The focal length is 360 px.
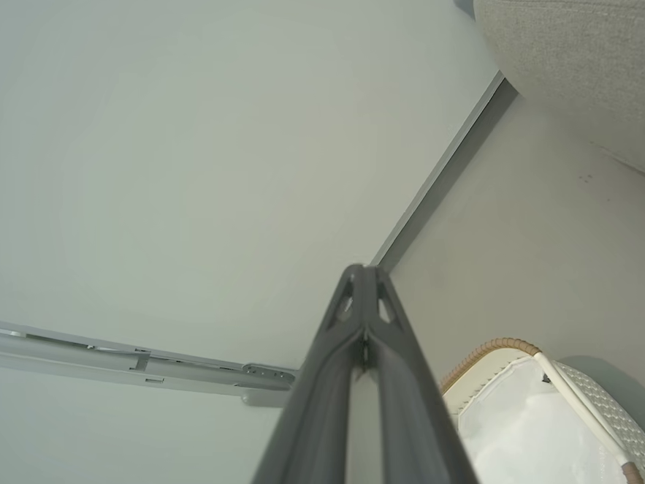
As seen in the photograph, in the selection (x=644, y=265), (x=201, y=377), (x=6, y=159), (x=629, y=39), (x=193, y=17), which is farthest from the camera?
(x=201, y=377)

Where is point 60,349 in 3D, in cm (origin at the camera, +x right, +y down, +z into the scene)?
(-56.1, 23.0, 79.8)

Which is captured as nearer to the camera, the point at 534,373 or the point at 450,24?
the point at 534,373

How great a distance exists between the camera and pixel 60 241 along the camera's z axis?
712 millimetres

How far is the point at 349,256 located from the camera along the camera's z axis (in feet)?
2.731

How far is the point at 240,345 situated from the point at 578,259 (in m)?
0.782

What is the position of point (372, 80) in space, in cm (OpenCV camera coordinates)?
(8.9, -28.2, 62.5)

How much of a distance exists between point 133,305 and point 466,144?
0.823 m

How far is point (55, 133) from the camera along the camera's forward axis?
1.985 ft

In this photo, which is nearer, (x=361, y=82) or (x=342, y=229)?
(x=361, y=82)

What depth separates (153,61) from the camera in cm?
57.1

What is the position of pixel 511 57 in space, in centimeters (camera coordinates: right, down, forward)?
(17.9, -17.5, 32.6)

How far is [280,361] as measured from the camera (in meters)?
1.010

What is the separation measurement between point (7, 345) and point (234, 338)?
45.3 cm

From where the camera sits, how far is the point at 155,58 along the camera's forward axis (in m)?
0.569

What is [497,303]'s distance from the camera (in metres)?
0.580

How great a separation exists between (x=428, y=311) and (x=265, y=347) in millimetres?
464

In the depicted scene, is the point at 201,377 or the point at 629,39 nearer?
the point at 629,39

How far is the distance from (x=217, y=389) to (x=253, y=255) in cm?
33.7

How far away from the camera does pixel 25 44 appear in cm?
53.3

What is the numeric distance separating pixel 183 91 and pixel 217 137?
87mm

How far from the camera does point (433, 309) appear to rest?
0.716 meters

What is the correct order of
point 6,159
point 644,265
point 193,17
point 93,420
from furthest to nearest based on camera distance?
point 93,420
point 6,159
point 193,17
point 644,265
